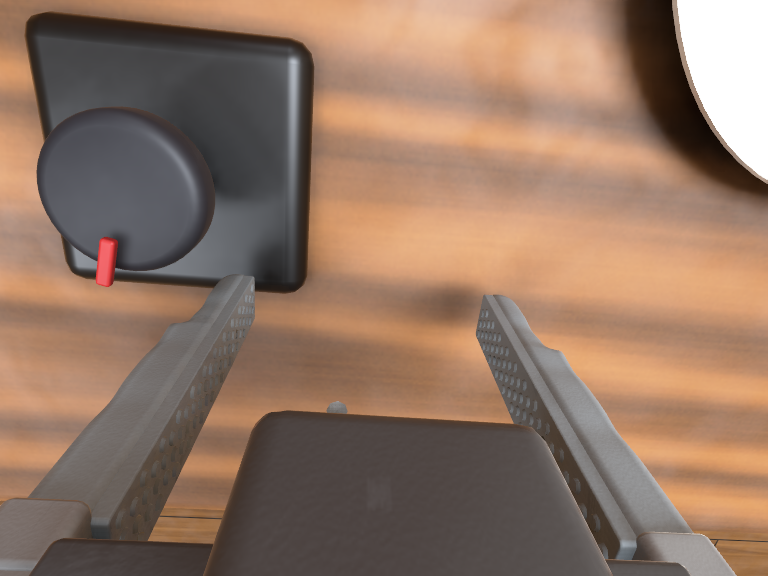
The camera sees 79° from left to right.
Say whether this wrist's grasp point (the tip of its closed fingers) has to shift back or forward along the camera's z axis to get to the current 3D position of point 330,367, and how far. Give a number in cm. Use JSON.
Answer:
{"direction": "forward", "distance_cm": 3.3}

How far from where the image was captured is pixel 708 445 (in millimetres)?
226

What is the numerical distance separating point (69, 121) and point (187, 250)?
41 millimetres

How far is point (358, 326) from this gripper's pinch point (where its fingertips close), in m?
0.03

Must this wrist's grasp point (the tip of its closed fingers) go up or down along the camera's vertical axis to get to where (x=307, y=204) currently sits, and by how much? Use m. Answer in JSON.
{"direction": "up", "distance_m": 0.037}

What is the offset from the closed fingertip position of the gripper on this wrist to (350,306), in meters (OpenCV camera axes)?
(-0.008, 0.001, 0.022)

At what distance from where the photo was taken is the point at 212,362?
0.391 ft

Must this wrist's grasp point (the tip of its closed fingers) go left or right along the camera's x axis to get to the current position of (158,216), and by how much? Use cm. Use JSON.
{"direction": "left", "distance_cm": 5.5}

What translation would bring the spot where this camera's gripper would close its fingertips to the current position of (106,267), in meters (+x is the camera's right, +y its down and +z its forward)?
(-0.069, -0.012, -0.042)

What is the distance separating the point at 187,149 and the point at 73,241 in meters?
0.04

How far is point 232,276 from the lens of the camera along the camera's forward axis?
158 millimetres

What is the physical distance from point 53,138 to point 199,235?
0.04 m

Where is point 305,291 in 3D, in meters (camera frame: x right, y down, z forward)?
(-0.031, 0.001, 0.187)

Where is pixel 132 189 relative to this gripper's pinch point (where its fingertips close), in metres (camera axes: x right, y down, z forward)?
(-0.060, -0.032, -0.046)

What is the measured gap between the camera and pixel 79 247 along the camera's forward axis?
0.13m

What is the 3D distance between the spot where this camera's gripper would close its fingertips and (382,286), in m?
0.02

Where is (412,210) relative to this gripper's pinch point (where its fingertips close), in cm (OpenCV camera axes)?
(1.6, -3.6, 0.7)

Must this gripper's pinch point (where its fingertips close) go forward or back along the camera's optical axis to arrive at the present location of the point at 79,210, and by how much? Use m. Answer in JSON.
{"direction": "back", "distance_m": 0.045}

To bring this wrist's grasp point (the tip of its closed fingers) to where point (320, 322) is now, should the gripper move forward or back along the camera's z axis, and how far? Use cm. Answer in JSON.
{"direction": "forward", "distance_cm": 2.5}

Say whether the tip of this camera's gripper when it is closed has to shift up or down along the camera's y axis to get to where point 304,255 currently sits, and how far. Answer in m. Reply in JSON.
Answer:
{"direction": "up", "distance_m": 0.019}
